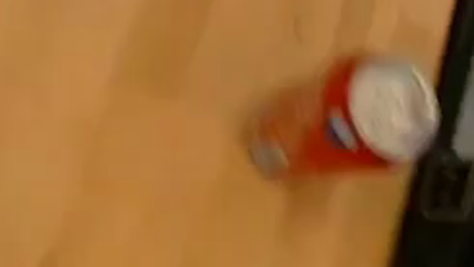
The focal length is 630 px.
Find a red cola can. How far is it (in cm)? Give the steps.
Pixel: (353, 120)
Edges: (337, 62), (347, 168)
Size in the image = √((347 - 337)² + (168 - 62)²) = 106 px
Real size ≈ 5.6 cm
Distance from the camera = focal length × real size / size in the image = 630 × 5.6 / 106 = 33.3 cm
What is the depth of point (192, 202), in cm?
40.7
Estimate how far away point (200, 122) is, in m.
0.413
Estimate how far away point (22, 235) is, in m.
0.367
